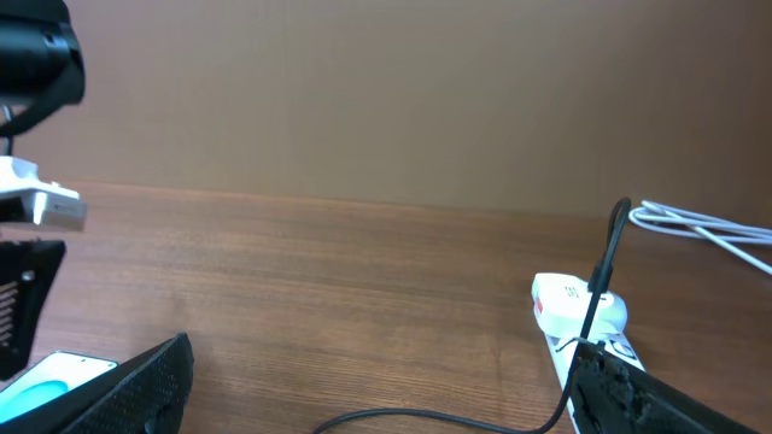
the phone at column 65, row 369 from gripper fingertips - 34.5 centimetres
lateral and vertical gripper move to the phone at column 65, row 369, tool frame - left 25.5 centimetres, down 17.0 centimetres
